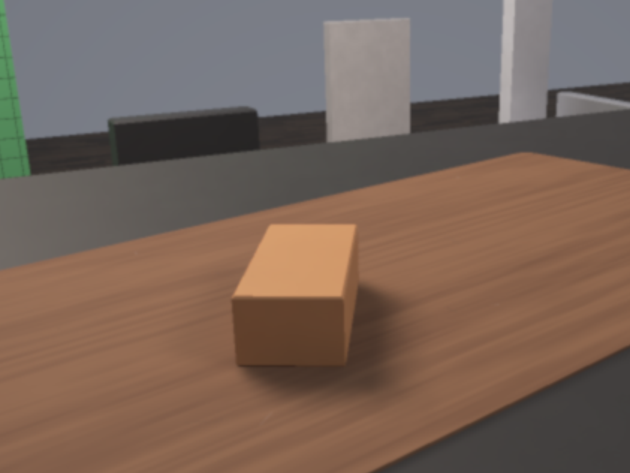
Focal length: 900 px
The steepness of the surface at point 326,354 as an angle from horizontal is 90 deg.
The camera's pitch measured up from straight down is 74 deg.
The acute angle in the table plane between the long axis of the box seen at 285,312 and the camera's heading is 6 deg.
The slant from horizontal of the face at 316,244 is 0 deg.
